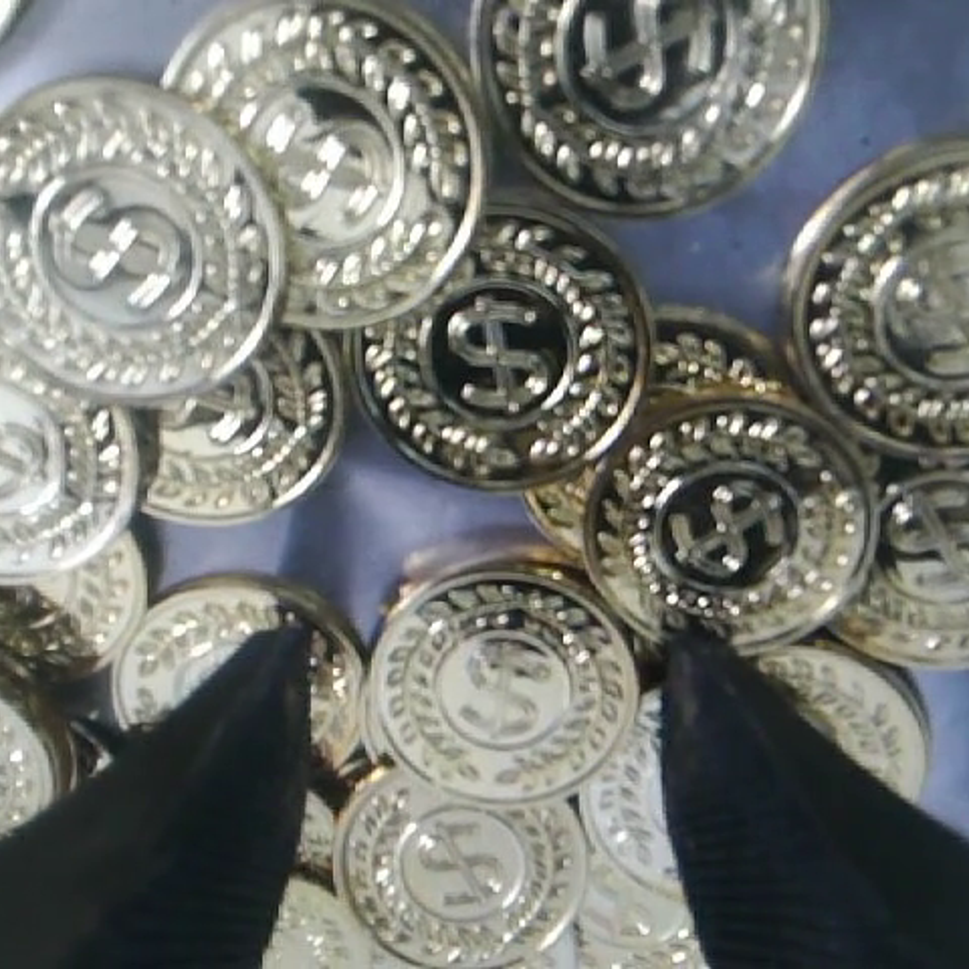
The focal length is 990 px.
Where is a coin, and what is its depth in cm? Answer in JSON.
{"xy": [342, 91], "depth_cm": 9.7}
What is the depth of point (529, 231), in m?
0.102
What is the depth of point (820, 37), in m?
0.094
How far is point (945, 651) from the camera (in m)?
0.121
